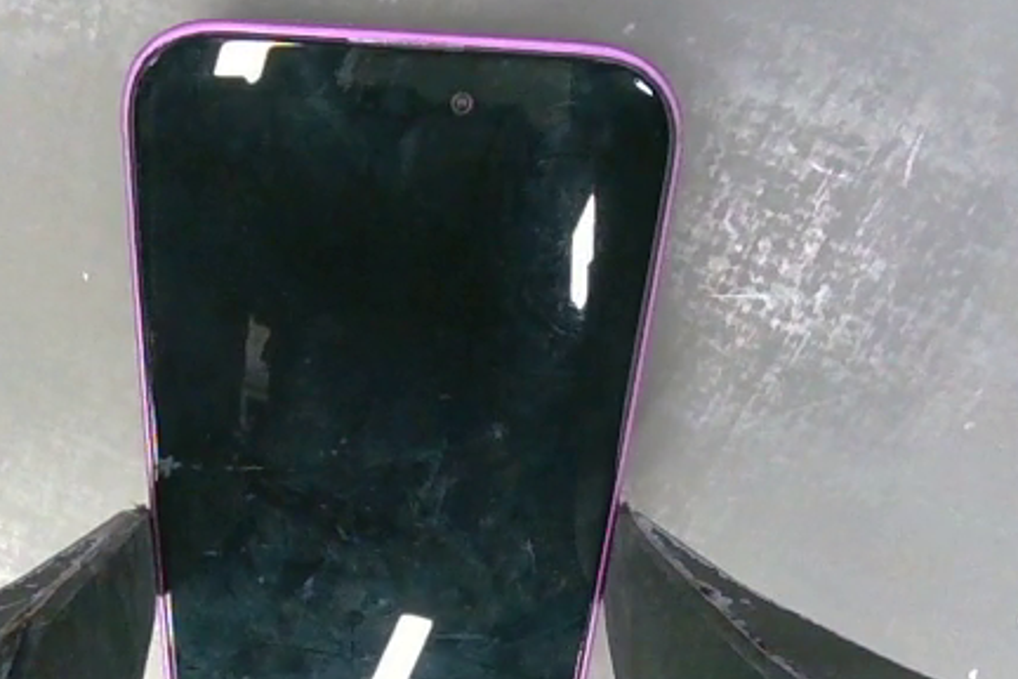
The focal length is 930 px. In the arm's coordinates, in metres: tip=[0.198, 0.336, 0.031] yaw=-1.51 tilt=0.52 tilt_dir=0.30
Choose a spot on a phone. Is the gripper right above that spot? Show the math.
Phone: at (399, 232)
Spot straight below the gripper: (384, 529)
Offset right in the image ~ 0.002 m
Offset up in the image ~ 0.048 m
Image right, in the arm's axes = (cos(yaw), sin(yaw)) = (cos(-1.51), sin(-1.51)) = (0.061, -0.998)
Image up, in the arm's axes = (-sin(yaw), cos(yaw)) = (0.998, 0.061)
Move = offset right * image right + offset up * image up = 0.002 * (0.061, -0.998) + 0.048 * (0.998, 0.061) = (0.048, 0.001) m
Target = tip + move = (0.198, 0.336) + (0.048, 0.001) = (0.246, 0.337) m
Length of the move = sqrt(0.048**2 + 0.001**2) = 0.048 m
Lined up (within 0.02 m)? 0.048 >= 0.02, so no
